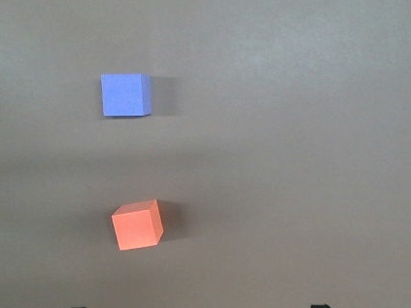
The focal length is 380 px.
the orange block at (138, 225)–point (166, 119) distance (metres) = 0.179
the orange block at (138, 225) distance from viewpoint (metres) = 0.594
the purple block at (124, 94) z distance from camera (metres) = 0.565
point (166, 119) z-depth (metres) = 0.628
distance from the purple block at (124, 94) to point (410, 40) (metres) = 0.449
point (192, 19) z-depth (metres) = 0.597
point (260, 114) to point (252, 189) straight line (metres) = 0.127
